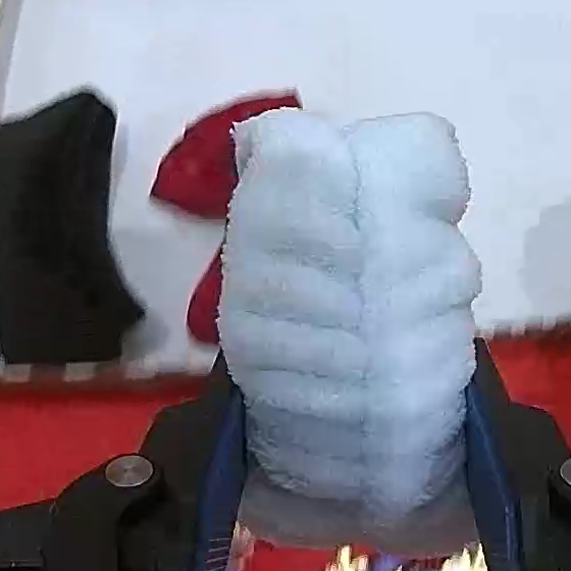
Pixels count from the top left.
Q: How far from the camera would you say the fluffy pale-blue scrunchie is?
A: 3.9 inches.
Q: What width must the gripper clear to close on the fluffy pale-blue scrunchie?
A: 1.7 inches.
